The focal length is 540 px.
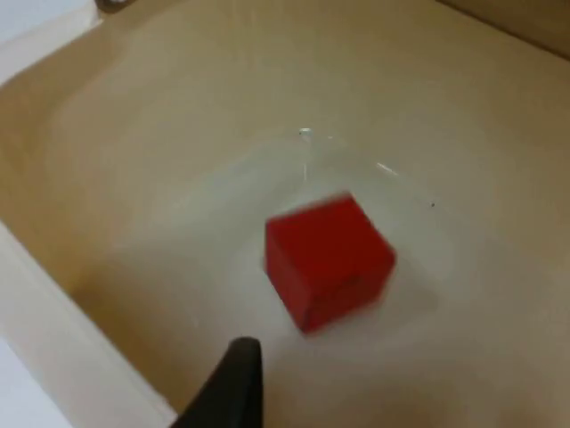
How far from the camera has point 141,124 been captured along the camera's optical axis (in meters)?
0.280

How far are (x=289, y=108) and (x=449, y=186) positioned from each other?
114mm

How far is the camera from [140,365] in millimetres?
275

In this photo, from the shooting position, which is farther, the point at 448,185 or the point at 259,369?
the point at 448,185

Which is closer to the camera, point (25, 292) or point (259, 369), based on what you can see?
point (259, 369)

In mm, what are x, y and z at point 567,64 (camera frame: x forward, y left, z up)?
(236, -122, 71)

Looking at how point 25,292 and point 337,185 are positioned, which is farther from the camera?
point 337,185

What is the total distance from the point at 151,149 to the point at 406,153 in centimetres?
15.2

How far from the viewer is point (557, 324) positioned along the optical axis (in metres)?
0.294

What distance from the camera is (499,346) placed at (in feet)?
0.934

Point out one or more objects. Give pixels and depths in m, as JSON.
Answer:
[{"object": "box floor", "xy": [161, 178], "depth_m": 0.316}, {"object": "block", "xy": [329, 260], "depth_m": 0.252}]

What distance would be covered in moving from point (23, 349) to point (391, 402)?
17.6 cm

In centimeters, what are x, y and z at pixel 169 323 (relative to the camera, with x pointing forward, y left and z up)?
(28.9, 6.1, -5.0)

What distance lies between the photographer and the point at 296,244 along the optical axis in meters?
0.257

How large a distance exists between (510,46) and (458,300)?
133mm

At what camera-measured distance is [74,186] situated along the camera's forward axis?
26.5cm

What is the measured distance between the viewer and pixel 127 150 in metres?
0.282

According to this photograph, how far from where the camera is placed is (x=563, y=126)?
257 mm
